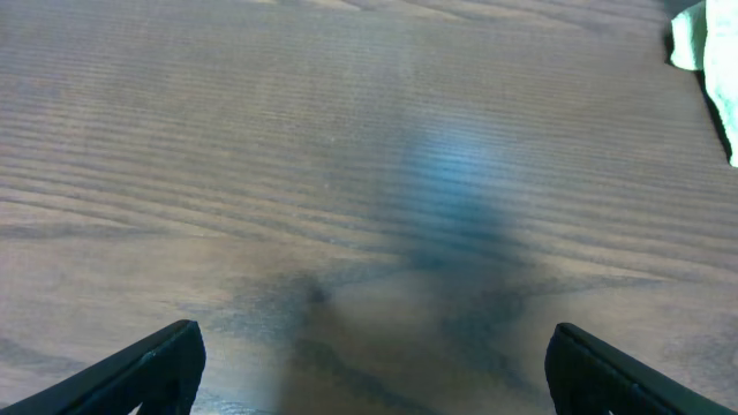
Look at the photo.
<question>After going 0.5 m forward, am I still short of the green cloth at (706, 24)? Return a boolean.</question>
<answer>false</answer>
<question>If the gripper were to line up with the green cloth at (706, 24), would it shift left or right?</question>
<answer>right</answer>
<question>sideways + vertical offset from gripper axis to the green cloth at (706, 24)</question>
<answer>0.218 m right, then 0.073 m up</answer>
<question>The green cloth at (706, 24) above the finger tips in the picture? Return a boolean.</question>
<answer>true</answer>
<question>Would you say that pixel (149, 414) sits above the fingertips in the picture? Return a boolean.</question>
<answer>false</answer>
